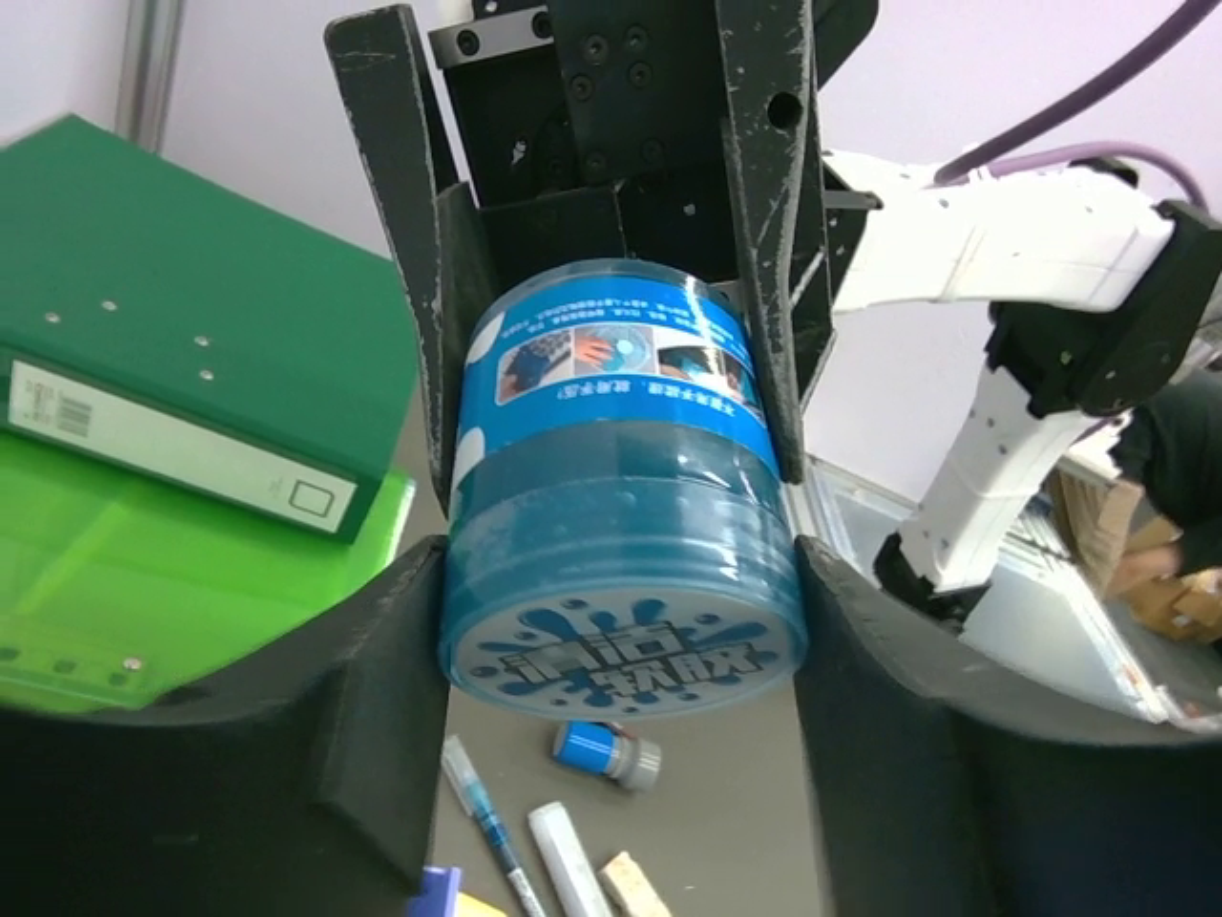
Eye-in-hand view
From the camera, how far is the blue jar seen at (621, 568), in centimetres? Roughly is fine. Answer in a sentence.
The blue jar seen at (621, 568) is at a depth of 11 centimetres.
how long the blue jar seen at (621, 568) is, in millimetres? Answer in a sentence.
Lengthwise, the blue jar seen at (621, 568) comes in at around 87 millimetres.
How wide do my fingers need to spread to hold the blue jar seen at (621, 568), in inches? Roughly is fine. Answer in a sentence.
The width of the blue jar seen at (621, 568) is 2 inches.
